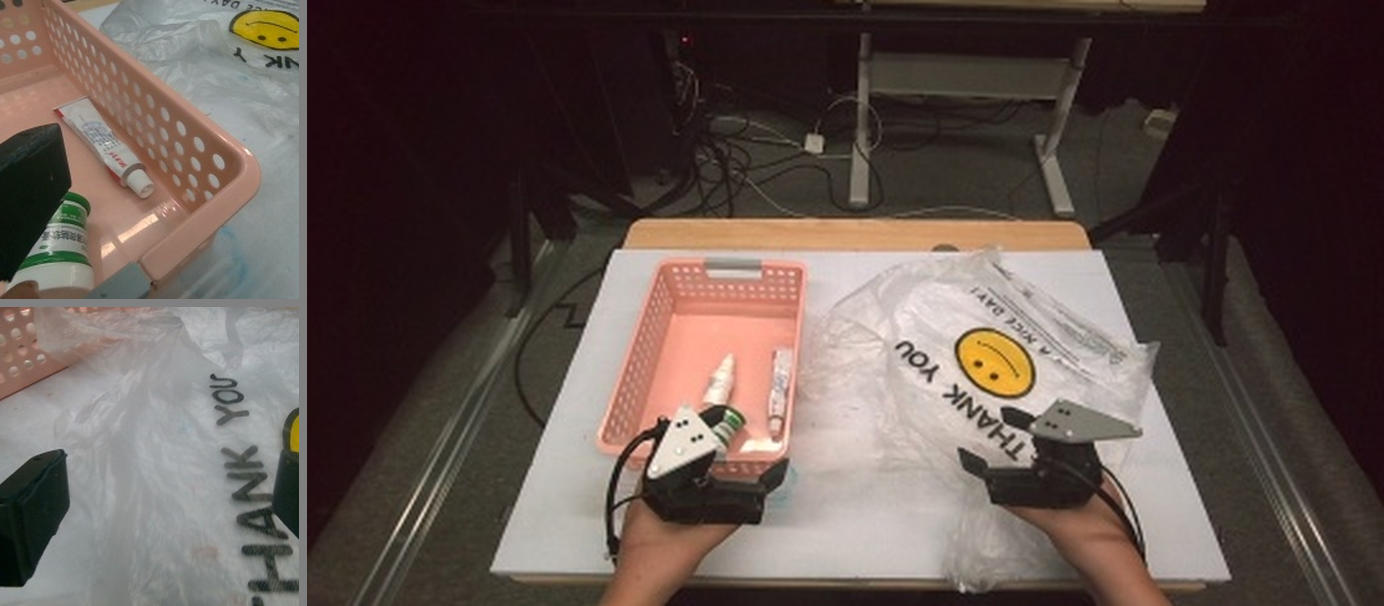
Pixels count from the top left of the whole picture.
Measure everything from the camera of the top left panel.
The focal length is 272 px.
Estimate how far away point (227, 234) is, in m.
0.18
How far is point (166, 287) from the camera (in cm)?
16.0
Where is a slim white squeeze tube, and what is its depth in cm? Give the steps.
Position in the image: (102, 146)
Edge pixels: (97, 156), (118, 138)
Apparent size = sqrt((118 - 97)^2 + (156 - 138)^2) = 28 px
Physical size: about 2.1 cm
Distance from the camera = focal length * physical size / apparent size = 272 * 2.1 / 28 = 20.4 cm
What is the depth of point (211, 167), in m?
0.14
